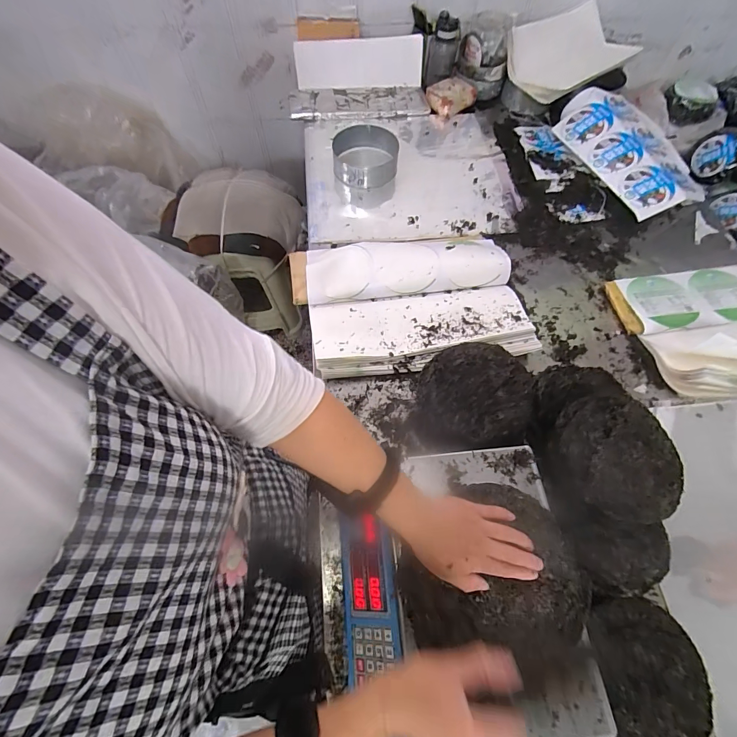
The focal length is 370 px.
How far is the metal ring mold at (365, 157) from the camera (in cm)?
103.1
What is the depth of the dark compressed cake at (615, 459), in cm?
61.9
